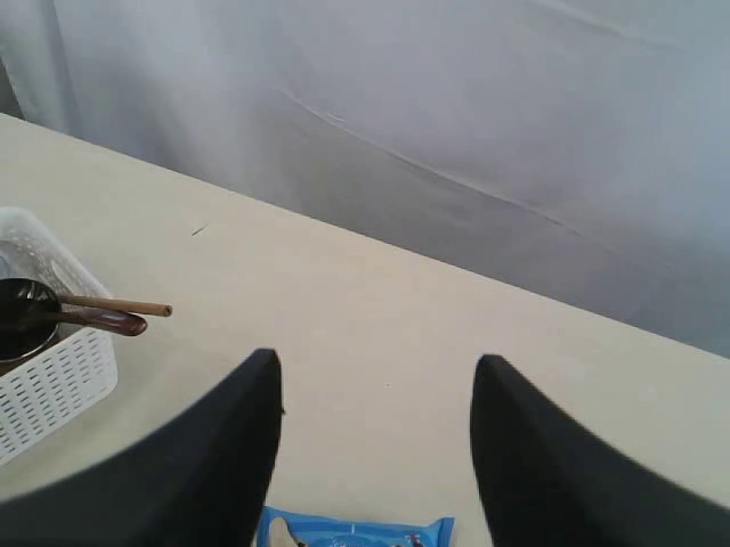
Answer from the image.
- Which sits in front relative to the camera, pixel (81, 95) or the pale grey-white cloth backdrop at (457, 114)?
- The pale grey-white cloth backdrop at (457, 114).
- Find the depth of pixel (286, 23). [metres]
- 0.813 metres.
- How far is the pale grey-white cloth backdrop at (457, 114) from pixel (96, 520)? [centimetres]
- 77.6 centimetres.
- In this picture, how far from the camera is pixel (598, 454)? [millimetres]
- 79 millimetres.
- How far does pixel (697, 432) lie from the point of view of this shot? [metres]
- 0.473 metres.
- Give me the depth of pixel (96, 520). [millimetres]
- 56 millimetres.
